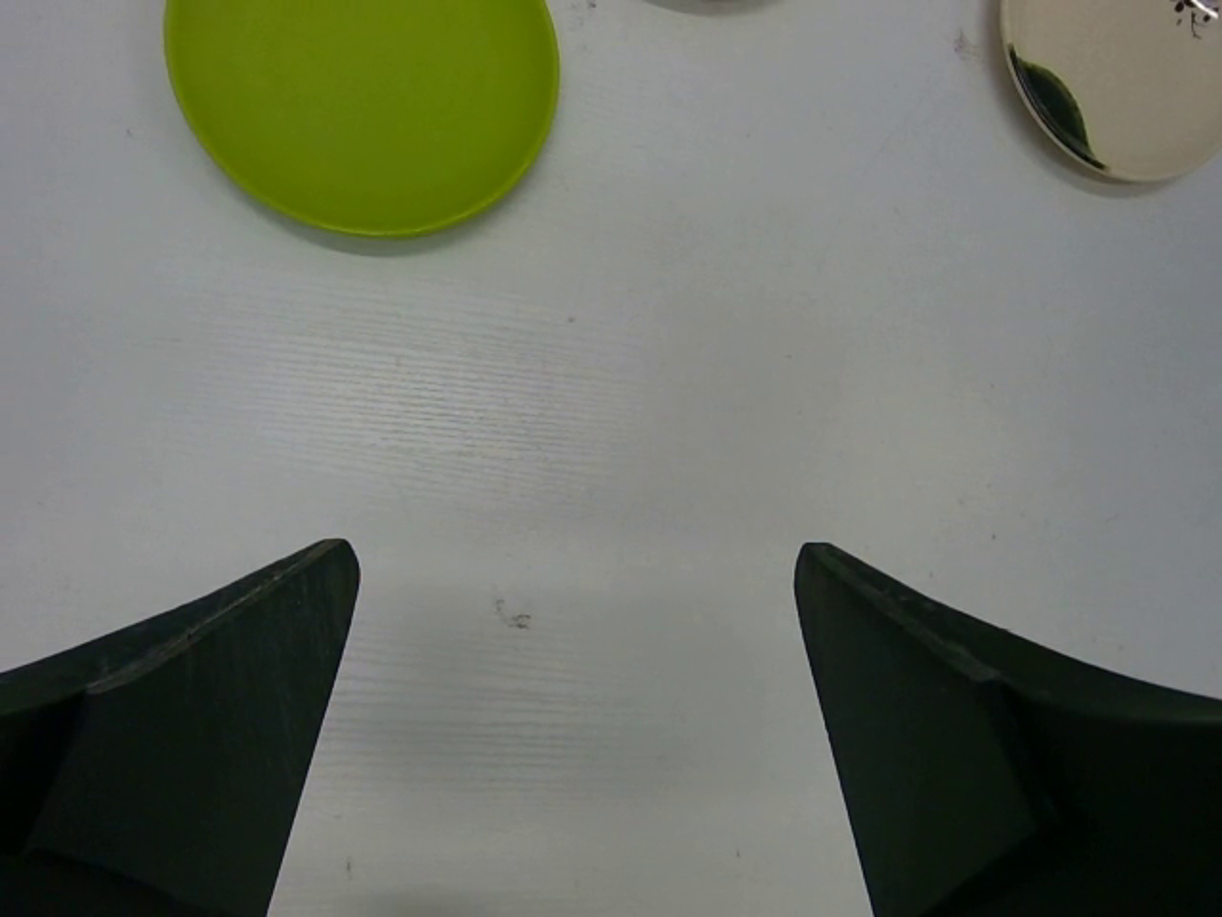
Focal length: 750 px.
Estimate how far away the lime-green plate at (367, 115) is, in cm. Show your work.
True span: about 14.2 cm
Edges: (186, 117), (552, 117)
Apparent span = 552 - 186 = 366 px
Distance = focal length * true span / apparent span = 750 * 14.2 / 366 = 29.1 cm
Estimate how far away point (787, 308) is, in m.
0.344
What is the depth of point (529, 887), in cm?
31.1
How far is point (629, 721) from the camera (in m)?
0.322
